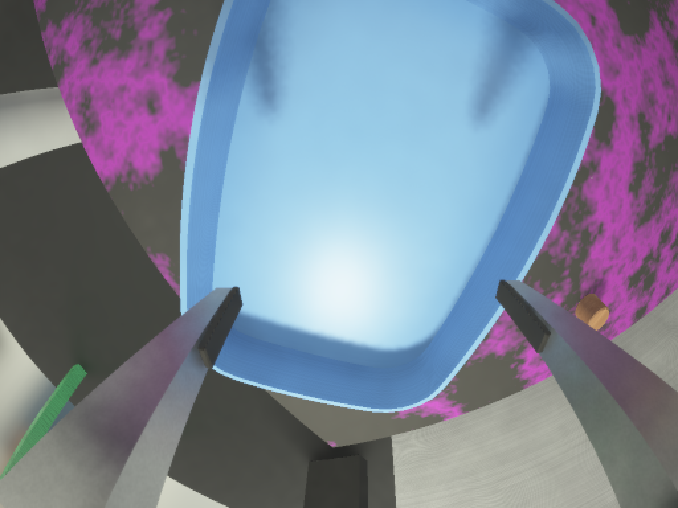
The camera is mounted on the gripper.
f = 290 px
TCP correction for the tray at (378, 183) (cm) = right by 0.9; up by 2.3
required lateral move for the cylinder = right
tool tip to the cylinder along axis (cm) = 5.4
